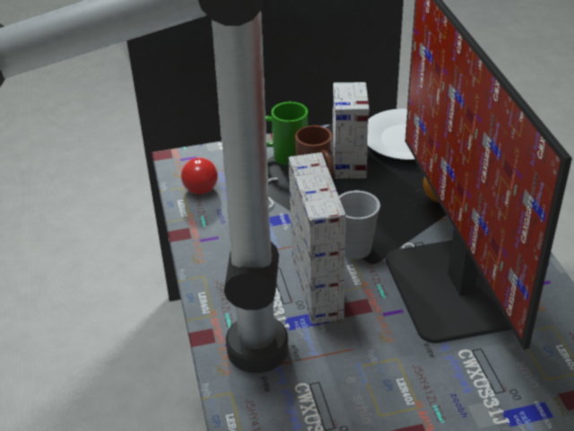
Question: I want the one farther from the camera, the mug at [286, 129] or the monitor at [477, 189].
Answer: Farther: the mug

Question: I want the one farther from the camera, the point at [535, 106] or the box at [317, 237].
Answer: Farther: the point at [535, 106]

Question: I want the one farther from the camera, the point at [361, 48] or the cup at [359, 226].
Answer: Farther: the point at [361, 48]

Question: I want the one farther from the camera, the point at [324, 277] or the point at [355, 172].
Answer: Farther: the point at [355, 172]

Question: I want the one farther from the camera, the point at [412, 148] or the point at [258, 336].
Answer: Farther: the point at [412, 148]

